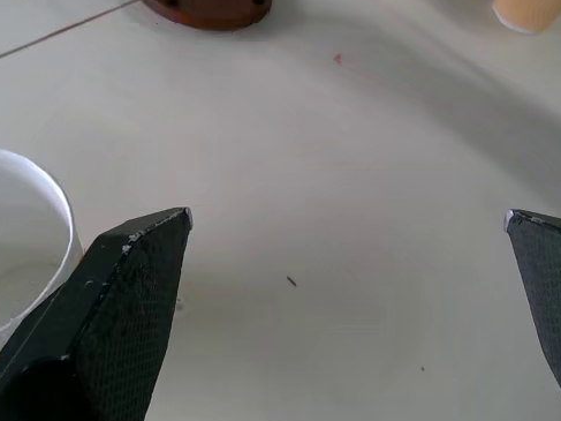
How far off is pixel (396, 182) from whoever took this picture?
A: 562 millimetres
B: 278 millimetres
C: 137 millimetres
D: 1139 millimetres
B

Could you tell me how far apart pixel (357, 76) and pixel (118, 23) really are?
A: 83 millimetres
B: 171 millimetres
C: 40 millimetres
B

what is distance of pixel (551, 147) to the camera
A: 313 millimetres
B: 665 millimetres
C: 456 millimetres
A

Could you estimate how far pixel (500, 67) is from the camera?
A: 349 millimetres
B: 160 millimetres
A

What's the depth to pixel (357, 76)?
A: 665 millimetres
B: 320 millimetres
B

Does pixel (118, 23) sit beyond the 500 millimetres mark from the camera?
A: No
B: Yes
A

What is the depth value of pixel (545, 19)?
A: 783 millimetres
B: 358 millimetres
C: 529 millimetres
B

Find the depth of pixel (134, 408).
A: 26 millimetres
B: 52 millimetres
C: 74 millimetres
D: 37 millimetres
C

